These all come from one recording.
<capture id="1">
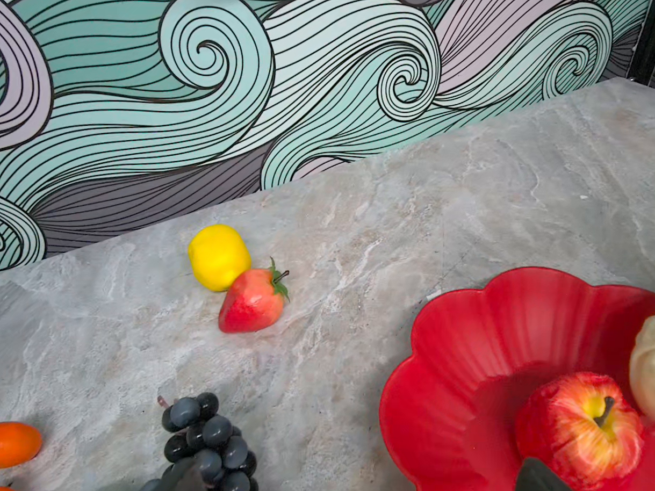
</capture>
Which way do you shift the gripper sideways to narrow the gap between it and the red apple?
right

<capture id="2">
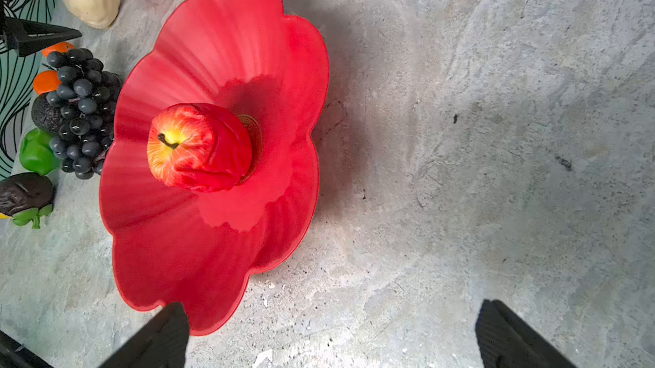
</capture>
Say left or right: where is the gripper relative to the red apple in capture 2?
right

